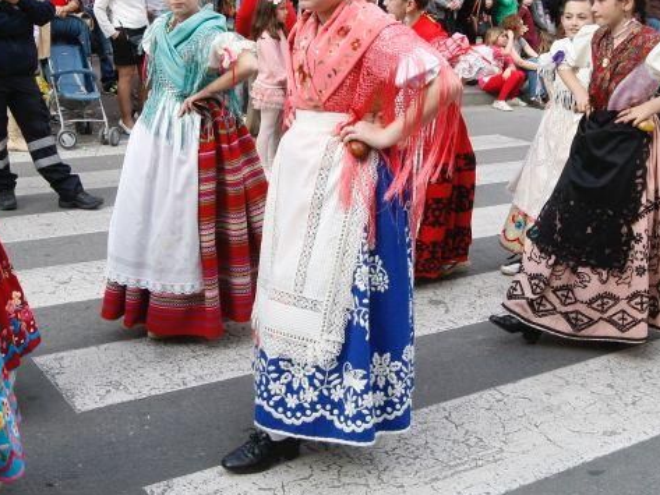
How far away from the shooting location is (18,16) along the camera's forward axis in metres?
6.34

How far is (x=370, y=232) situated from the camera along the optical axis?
3301mm

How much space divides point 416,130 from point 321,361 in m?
0.82

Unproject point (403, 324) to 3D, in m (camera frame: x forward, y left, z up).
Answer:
(3.41, -0.25, -0.26)

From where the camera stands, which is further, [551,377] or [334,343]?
[551,377]

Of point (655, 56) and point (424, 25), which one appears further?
point (424, 25)

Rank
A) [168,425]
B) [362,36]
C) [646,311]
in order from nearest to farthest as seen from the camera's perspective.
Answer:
[362,36], [168,425], [646,311]

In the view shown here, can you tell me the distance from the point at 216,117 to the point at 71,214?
8.24 ft

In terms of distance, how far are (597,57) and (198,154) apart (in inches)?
74.2

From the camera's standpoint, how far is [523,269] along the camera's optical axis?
15.6 ft

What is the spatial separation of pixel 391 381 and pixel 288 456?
0.49 metres

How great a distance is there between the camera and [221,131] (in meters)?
4.54

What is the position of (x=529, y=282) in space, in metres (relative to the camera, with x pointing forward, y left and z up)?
(4.70, -0.95, -0.16)

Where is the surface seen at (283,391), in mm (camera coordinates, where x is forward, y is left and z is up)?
(3370, 154, -480)

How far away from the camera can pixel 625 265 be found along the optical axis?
4530 millimetres

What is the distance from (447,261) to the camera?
5.70 metres

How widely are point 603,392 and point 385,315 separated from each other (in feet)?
4.48

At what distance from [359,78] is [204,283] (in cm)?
165

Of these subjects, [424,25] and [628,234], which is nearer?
[628,234]

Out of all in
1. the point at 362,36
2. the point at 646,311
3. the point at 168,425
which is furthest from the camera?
the point at 646,311

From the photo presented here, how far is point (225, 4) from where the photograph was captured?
942 cm

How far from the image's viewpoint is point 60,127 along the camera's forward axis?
8921mm

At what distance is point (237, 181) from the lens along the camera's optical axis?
15.0 feet
